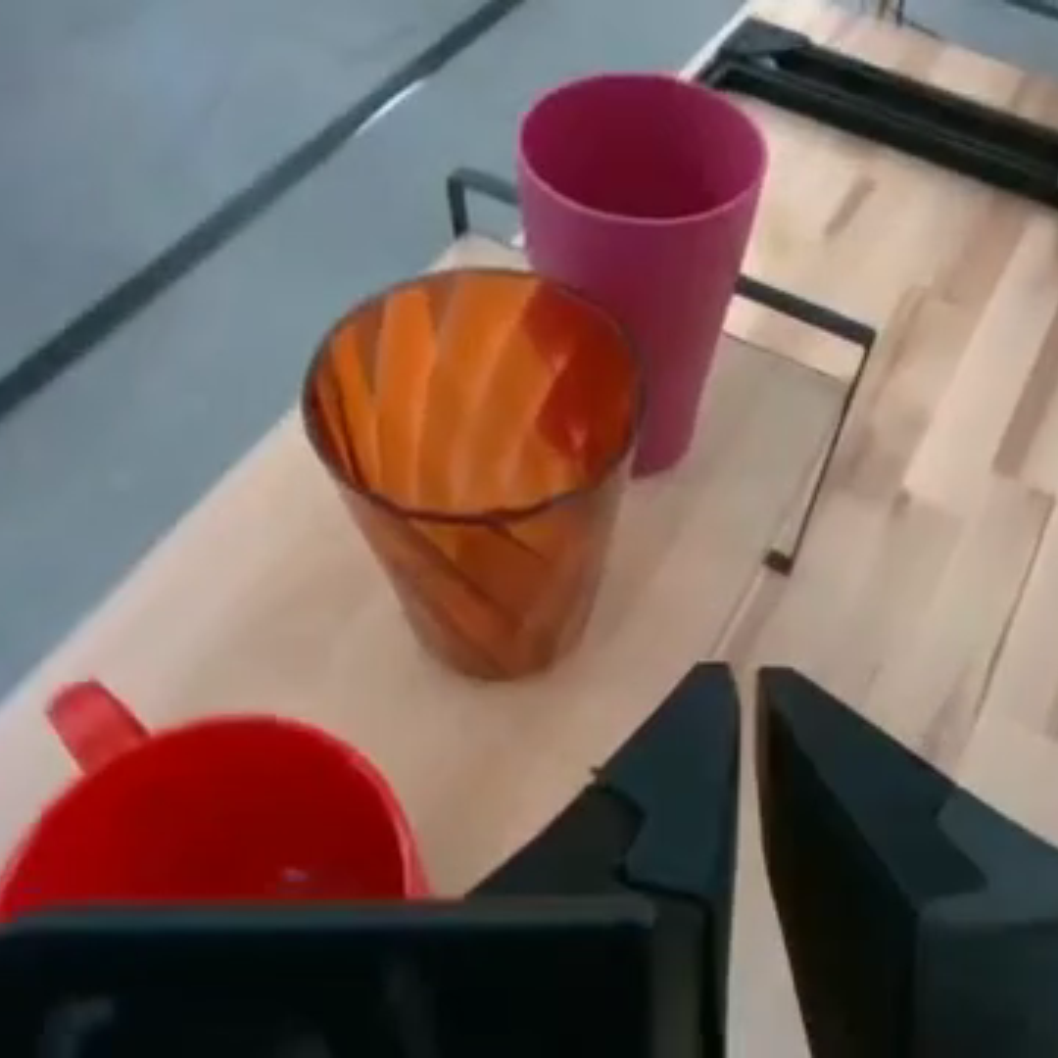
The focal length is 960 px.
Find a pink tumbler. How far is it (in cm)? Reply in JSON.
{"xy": [642, 148], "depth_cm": 32.2}
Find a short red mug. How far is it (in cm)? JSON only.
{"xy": [230, 809], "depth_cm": 24.0}
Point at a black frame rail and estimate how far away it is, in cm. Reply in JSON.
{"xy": [465, 180], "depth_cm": 42.4}
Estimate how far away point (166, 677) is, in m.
0.321
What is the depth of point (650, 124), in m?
0.317
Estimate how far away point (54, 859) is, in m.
0.212
